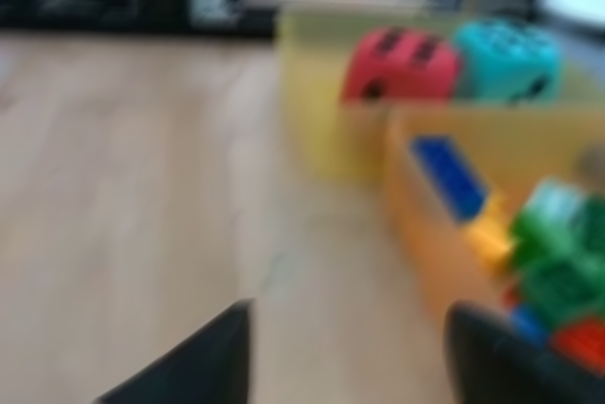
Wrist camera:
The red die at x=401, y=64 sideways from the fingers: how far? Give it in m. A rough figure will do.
Right: 0.05 m.
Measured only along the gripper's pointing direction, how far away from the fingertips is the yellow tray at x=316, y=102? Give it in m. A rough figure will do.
0.24 m.
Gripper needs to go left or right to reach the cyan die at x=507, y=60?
Right.
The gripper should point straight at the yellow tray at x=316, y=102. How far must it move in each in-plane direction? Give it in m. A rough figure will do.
Left: 0.01 m / up: 0.04 m.
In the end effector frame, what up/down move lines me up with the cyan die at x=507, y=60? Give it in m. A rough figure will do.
Up: 0.06 m.
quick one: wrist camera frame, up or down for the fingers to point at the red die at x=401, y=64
Up.
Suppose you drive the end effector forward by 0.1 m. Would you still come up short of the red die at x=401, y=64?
Yes.
